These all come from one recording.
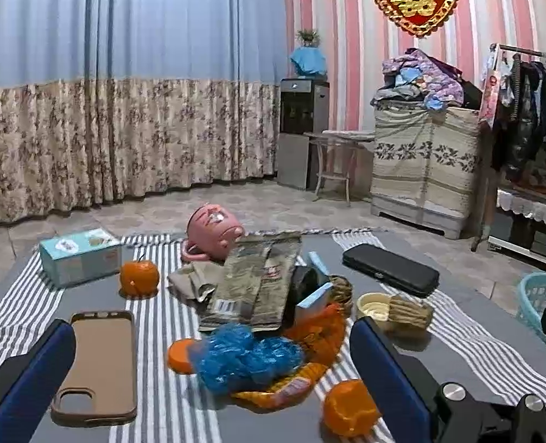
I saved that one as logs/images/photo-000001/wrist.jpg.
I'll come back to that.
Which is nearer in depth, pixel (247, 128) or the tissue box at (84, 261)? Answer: tissue box at (84, 261)
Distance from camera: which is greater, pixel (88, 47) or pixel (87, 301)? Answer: pixel (88, 47)
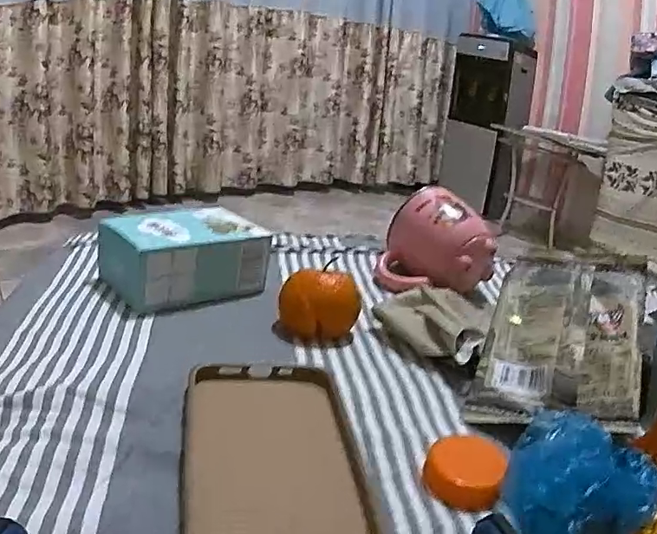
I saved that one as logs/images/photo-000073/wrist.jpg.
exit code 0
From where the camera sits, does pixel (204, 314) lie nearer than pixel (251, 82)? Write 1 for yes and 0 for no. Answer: 1
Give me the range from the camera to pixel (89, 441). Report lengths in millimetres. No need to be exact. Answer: 209
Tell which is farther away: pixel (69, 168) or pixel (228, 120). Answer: pixel (228, 120)
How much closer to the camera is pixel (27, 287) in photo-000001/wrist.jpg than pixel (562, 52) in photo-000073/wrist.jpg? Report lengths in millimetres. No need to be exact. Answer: 2334
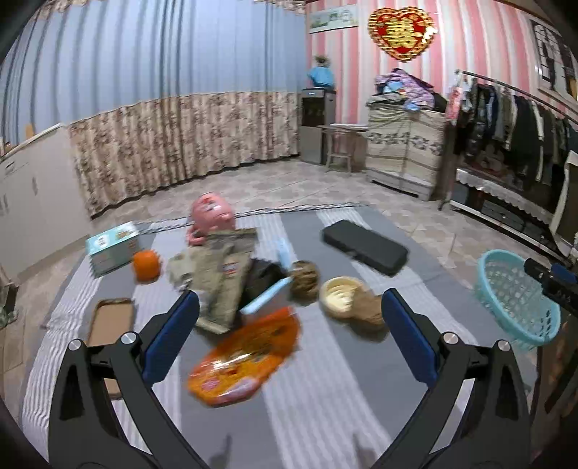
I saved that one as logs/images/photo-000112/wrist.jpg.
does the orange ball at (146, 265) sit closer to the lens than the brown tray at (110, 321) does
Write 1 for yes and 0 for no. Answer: 0
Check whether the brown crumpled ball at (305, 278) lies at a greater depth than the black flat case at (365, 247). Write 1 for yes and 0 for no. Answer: 0
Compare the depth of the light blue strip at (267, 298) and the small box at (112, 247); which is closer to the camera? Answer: light blue strip
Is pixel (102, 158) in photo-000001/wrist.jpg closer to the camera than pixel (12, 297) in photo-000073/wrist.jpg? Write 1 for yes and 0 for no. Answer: 0
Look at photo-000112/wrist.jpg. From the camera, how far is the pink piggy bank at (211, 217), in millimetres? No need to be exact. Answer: 379
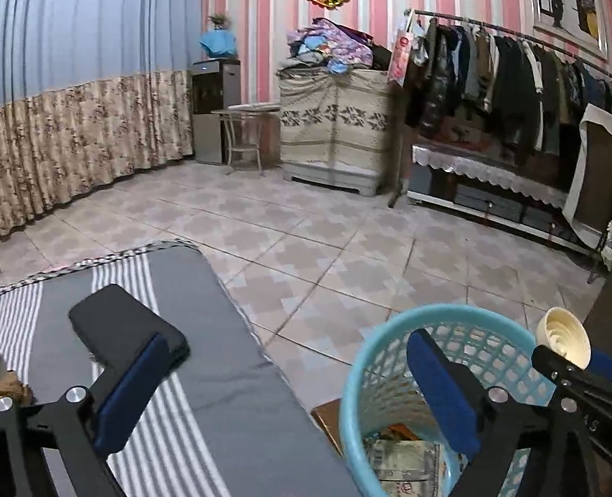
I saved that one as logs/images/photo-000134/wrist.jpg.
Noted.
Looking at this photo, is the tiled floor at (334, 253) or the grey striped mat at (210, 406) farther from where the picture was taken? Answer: tiled floor
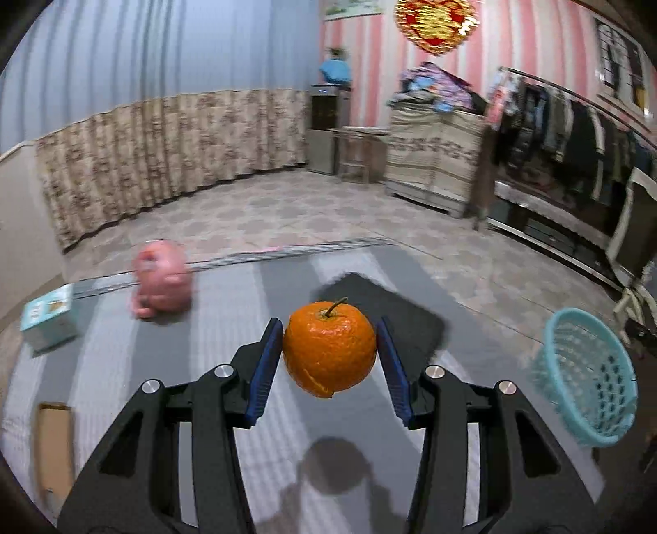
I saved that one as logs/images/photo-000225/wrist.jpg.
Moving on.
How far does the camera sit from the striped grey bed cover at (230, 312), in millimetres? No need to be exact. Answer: 291
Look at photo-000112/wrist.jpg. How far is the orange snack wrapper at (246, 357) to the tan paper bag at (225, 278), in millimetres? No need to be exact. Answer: 89
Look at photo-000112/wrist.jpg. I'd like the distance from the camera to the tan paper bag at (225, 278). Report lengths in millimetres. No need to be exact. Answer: 232
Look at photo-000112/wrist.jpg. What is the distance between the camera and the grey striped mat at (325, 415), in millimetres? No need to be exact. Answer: 150
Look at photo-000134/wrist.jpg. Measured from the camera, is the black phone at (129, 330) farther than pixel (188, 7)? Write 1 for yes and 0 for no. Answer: 0
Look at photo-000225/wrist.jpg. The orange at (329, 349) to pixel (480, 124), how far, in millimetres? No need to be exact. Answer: 2035
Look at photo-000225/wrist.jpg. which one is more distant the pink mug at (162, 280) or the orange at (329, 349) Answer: pink mug
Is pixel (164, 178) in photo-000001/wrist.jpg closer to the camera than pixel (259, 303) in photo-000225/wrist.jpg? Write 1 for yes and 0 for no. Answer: 0
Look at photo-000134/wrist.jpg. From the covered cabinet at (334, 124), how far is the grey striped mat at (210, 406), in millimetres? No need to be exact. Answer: 1943
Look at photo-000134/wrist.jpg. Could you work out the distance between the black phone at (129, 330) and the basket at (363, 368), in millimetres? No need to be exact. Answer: 225
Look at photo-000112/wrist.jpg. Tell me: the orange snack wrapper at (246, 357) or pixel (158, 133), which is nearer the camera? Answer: orange snack wrapper at (246, 357)
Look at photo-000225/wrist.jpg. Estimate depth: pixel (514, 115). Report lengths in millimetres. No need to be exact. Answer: 1223
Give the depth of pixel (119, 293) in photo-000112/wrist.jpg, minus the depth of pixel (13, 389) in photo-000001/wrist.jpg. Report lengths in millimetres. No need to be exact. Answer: 212
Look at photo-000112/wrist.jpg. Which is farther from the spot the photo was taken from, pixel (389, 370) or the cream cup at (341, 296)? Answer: cream cup at (341, 296)
